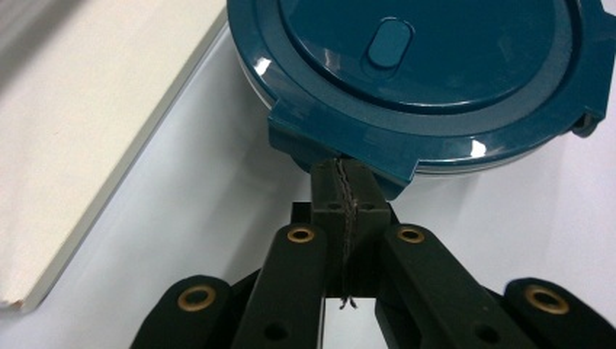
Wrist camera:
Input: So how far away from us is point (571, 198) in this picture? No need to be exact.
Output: The camera is 6 inches from point (571, 198).
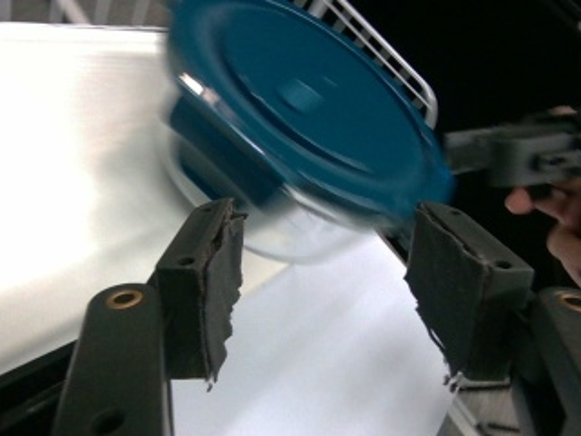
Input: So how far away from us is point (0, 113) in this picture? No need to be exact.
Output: The camera is 15 inches from point (0, 113).
